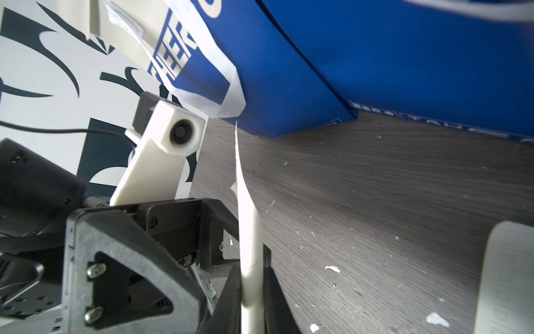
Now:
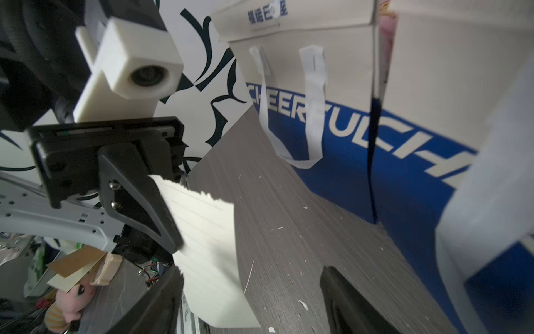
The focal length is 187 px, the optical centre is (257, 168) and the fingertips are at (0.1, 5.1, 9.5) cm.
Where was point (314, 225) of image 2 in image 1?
[302, 172]
